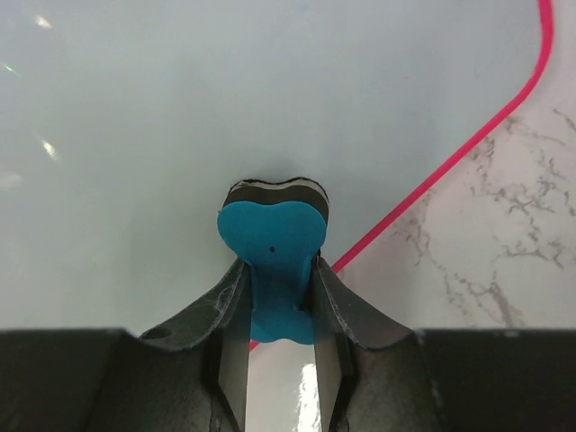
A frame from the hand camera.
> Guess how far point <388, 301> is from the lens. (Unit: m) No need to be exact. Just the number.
0.18
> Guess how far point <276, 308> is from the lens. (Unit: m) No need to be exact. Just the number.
0.14
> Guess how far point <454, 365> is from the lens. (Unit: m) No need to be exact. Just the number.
0.03
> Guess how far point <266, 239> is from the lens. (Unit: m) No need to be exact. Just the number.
0.12
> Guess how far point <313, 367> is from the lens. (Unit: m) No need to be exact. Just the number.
0.19
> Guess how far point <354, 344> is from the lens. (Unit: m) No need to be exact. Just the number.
0.06
